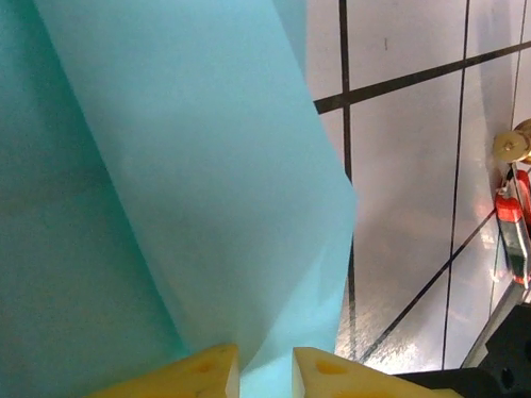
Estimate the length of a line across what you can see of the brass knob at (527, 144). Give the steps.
True span ≈ 2.7 cm
Opposite edges: (525, 163), (530, 119)
Span in pixels = √((530 − 525)² + (163 − 119)²) = 44 px
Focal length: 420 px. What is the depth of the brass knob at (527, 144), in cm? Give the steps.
Depth = focal length × true span / span in pixels = 420 × 2.7 / 44 = 25.8 cm
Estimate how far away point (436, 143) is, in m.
0.181
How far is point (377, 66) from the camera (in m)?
0.132
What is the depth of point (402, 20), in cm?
14.0
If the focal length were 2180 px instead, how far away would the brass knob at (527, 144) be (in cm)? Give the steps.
Depth = focal length × true span / span in pixels = 2180 × 2.7 / 44 = 133.8 cm
